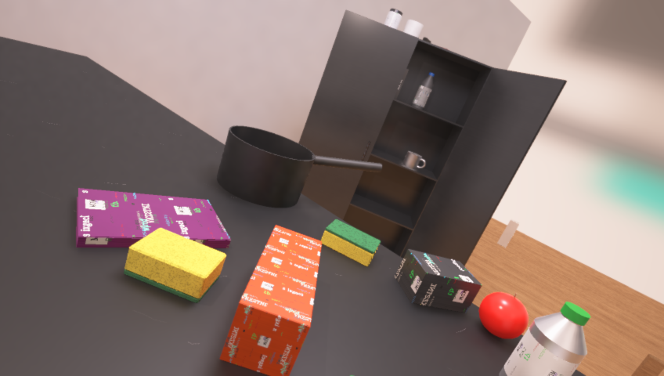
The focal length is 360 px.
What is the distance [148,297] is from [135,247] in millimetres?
58

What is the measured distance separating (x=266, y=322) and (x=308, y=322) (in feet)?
0.132

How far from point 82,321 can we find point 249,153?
1.396 feet

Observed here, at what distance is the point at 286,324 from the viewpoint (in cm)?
34.6

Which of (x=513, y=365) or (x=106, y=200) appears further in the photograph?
(x=106, y=200)

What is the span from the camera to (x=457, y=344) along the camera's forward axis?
542 millimetres

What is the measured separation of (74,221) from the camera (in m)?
0.478

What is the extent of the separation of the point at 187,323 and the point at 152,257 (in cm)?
8.7

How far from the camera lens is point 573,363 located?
444 millimetres

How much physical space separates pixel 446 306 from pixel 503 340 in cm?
10.5

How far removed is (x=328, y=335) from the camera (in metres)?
0.454

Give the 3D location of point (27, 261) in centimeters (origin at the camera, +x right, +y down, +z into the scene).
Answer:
(-33.1, 7.9, 38.7)

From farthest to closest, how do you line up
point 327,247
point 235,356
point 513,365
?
1. point 327,247
2. point 513,365
3. point 235,356

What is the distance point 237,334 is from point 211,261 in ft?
0.392

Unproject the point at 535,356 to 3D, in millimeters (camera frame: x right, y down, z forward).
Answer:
(263, 217, 460)

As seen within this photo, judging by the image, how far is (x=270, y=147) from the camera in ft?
2.959

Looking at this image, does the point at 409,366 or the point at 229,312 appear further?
the point at 409,366

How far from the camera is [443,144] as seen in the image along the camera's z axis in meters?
2.067

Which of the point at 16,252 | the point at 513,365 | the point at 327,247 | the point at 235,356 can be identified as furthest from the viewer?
the point at 327,247

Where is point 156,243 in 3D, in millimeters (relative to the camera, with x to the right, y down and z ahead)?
(-214, 67, 435)

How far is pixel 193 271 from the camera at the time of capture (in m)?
0.412

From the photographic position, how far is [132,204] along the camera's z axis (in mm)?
541

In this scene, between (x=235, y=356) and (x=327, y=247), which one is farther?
(x=327, y=247)
